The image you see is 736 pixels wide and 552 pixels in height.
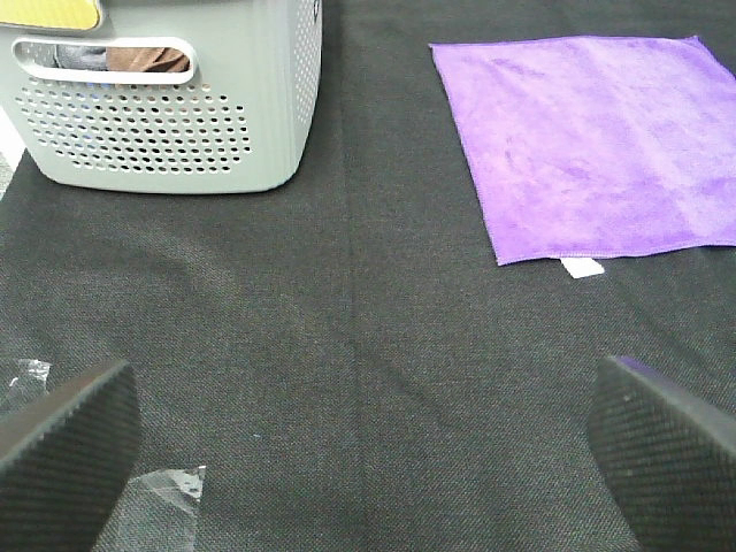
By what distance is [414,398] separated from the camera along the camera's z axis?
390 millimetres

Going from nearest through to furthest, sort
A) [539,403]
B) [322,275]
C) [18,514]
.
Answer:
1. [18,514]
2. [539,403]
3. [322,275]

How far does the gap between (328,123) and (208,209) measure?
0.16 m

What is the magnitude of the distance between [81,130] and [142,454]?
0.25m

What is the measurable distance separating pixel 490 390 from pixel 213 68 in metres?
0.30

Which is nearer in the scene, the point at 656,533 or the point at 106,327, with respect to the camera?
the point at 656,533

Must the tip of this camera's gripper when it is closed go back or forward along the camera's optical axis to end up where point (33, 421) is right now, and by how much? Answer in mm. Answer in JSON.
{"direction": "back", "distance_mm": 31}

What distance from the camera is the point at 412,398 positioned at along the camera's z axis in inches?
15.33

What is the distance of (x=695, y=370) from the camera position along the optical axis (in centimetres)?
40.7

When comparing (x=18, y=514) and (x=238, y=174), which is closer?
(x=18, y=514)

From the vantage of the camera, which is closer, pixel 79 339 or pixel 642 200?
pixel 79 339

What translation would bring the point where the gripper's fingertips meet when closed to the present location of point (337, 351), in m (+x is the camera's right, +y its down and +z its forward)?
(-0.020, 0.041, 0.291)

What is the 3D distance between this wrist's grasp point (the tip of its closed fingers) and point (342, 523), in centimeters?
25.3

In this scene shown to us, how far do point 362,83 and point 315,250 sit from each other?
0.796 ft

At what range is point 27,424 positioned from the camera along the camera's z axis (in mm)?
89

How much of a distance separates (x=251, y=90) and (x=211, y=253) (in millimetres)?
136

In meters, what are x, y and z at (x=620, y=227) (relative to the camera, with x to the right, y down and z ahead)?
(0.220, -0.021, 0.494)

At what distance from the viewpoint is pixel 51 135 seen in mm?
454

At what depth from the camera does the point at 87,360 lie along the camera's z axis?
0.40 meters

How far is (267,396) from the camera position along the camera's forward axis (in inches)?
15.31

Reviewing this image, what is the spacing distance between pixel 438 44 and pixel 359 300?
382 millimetres

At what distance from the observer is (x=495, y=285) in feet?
1.49

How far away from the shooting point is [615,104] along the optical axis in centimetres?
60.5

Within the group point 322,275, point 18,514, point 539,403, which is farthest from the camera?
point 322,275

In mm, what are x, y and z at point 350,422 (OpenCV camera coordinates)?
(-10, 114, 377)

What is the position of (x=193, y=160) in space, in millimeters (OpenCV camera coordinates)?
(-142, -75, 471)

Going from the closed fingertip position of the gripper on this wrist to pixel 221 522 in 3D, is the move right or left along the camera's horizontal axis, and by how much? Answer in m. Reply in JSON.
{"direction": "left", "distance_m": 0.085}
